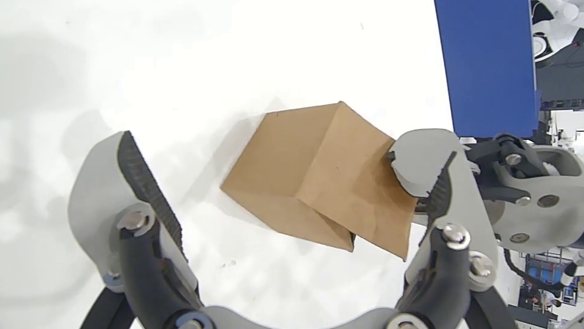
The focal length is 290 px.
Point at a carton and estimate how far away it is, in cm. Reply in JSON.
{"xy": [310, 173], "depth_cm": 17.2}
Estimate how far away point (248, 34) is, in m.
0.243
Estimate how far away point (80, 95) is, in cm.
15.8
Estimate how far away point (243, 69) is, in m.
0.240
